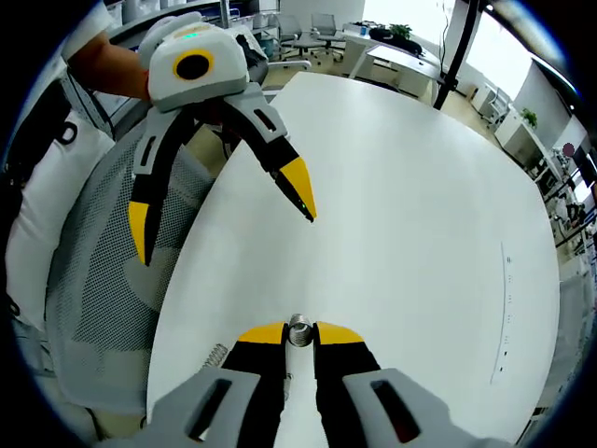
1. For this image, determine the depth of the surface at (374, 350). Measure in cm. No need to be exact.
From where the picture was taken, the surface at (374, 350) is about 19 centimetres away.
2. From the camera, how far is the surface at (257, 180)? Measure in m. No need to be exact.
The surface at (257, 180) sits 0.29 metres from the camera.
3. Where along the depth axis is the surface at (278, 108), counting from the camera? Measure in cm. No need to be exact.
In this image, the depth of the surface at (278, 108) is roughly 37 centimetres.
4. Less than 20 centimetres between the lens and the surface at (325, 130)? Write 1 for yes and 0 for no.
0
